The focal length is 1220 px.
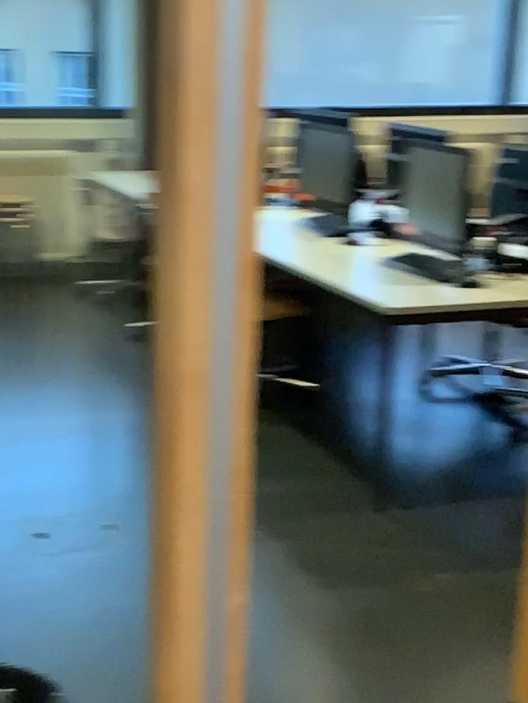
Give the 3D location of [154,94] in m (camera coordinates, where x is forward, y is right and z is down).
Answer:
(1.77, -0.16, -0.37)

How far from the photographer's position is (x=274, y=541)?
3.93 m

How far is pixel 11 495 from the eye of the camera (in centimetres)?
418

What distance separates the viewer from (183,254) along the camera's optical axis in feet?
5.91

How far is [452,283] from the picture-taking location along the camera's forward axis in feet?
14.7

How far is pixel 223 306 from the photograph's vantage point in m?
1.83

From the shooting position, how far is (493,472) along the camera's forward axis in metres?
4.69

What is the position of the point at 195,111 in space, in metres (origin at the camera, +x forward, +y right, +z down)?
(1.75, -0.10, -0.34)

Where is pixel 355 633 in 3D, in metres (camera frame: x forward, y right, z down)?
(3.35, 0.25, 0.78)

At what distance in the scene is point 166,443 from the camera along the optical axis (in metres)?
1.90

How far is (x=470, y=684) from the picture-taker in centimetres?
310

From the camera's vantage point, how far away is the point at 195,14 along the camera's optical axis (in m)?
1.71
